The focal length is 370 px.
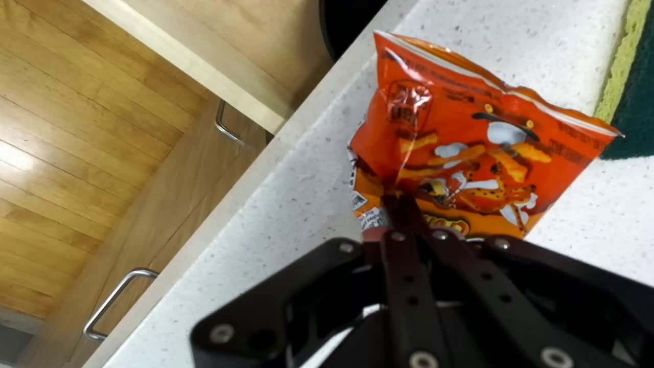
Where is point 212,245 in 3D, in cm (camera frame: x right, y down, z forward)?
(-6.1, 3.2, 19.6)

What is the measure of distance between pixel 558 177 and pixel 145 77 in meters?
0.994

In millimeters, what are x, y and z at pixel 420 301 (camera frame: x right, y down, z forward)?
(22, 28, 89)

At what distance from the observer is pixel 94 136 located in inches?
39.40

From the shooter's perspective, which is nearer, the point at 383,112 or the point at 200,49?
the point at 383,112

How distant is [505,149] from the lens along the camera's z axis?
0.480 ft

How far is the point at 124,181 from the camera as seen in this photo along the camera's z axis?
3.520 feet

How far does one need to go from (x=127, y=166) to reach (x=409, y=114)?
108.4cm

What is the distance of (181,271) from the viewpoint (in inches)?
8.18

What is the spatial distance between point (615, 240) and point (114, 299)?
0.409 m

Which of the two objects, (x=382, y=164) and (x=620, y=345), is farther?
(x=382, y=164)

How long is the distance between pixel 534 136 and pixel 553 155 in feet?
0.037

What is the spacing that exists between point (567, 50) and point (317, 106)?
0.121m

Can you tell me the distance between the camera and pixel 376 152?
0.501 ft

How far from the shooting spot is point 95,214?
3.666 feet

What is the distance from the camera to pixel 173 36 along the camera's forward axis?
0.696 feet

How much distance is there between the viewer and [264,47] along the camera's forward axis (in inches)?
11.56

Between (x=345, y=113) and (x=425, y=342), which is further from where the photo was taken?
(x=345, y=113)

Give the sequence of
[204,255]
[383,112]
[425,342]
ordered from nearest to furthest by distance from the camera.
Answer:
[425,342], [383,112], [204,255]

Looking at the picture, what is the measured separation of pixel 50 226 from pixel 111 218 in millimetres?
181

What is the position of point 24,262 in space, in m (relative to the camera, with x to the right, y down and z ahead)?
(-0.959, 0.246, 1.180)

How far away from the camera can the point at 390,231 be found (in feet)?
0.428

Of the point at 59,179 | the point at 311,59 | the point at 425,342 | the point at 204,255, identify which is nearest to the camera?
the point at 425,342
